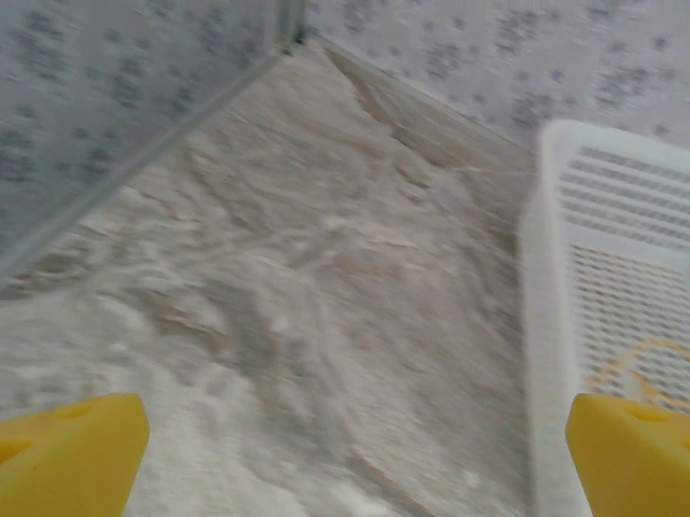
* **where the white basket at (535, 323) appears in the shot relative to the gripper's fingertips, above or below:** above
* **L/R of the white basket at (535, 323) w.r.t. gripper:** right
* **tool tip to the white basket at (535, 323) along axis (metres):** 0.21
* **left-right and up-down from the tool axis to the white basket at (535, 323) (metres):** right: 0.14, down: 0.12
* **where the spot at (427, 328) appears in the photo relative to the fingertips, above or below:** above
